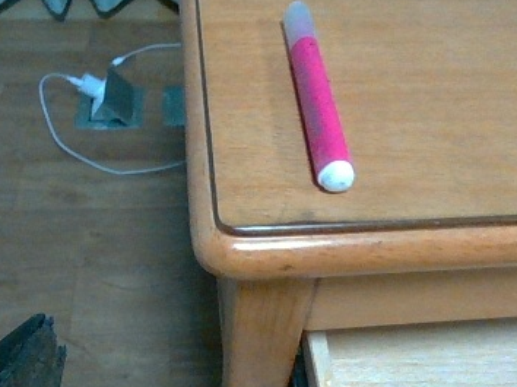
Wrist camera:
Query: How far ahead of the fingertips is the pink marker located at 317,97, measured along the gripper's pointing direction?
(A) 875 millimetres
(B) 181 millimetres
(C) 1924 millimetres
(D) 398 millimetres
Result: (B)
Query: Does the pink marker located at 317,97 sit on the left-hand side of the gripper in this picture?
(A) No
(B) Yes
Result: (A)
